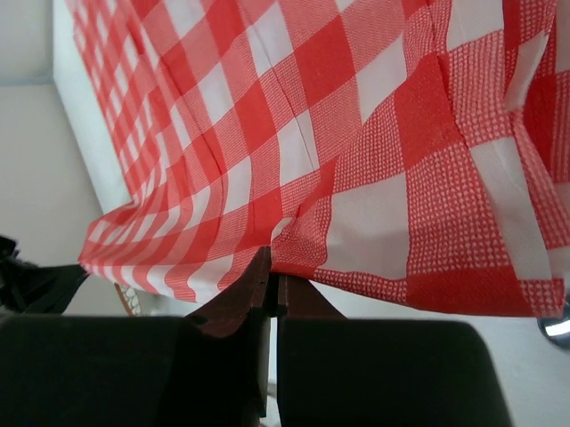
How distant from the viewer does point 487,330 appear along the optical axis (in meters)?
0.15

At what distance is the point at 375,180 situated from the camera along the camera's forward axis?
12.1 cm

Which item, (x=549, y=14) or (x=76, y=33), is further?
(x=76, y=33)

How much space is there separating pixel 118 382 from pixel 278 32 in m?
0.19

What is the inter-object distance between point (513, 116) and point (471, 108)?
0.035ft

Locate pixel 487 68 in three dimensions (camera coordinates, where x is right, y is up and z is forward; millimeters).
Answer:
(55, 40, 97)

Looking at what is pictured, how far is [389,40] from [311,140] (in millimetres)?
63

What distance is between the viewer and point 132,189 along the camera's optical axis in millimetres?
461

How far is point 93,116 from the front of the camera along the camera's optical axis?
0.57m

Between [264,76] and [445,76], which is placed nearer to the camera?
[445,76]

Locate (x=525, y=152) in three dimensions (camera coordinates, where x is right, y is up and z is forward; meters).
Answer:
(0.060, 0.015, 0.090)

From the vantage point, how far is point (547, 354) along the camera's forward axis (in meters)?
0.13

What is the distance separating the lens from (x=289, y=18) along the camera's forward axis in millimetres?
179

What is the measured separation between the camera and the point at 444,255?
0.10m

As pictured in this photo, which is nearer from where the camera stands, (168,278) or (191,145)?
(168,278)

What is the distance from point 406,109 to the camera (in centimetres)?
11.6

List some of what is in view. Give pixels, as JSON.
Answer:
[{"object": "cloth", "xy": [356, 133]}]

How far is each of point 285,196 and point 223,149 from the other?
0.08 metres
